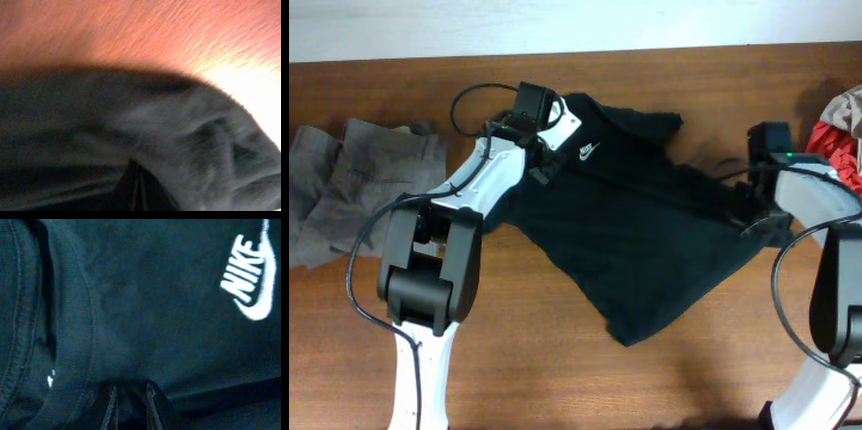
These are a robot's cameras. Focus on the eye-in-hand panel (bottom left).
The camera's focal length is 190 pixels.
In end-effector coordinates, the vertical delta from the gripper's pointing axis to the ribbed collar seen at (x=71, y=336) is 1.7 centimeters up.
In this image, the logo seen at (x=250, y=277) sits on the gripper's right.
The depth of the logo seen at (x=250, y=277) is 10.4 centimeters.
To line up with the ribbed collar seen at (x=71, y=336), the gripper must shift left.
